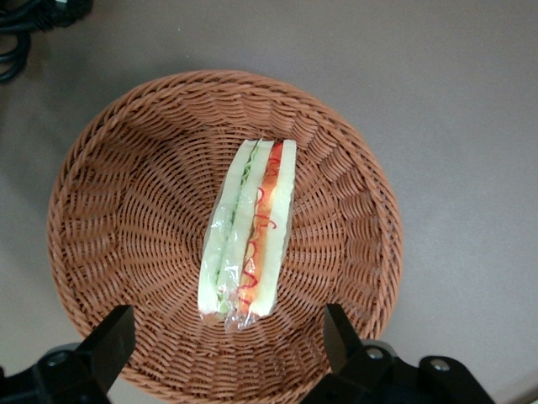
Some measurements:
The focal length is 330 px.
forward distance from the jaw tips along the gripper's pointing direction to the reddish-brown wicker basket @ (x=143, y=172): 14.7 centimetres
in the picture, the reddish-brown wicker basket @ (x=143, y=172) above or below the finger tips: above
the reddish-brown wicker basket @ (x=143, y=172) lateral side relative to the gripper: left
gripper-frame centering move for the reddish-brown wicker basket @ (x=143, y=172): left 10.4 centimetres, then up 6.0 centimetres
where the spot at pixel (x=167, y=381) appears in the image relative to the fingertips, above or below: below
